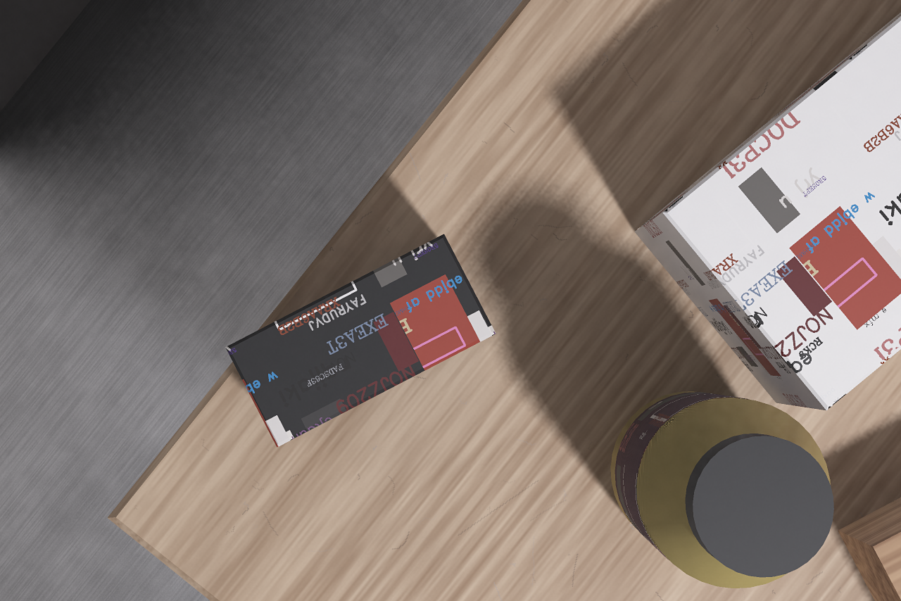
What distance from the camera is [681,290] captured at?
1.718 feet

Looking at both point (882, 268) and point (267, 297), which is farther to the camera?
point (267, 297)

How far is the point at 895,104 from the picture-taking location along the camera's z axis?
0.453 m

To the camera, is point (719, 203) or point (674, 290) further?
point (674, 290)

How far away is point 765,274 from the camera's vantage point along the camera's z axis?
1.481 ft

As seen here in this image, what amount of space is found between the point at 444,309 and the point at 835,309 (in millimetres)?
95

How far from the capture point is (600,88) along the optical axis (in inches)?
20.68

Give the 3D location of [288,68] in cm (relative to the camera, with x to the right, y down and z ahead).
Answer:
(-11.5, -16.5, 133.1)

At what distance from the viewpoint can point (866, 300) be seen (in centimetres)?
45.1

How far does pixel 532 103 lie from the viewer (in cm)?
52.5

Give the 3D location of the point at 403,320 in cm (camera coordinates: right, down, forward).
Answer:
(-1.2, 0.5, 46.5)

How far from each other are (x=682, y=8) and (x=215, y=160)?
2.743ft

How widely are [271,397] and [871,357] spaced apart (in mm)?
147

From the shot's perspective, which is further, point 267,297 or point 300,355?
point 267,297

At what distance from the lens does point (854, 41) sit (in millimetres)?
526

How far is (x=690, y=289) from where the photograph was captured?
0.509 meters

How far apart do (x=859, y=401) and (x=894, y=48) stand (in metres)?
0.113
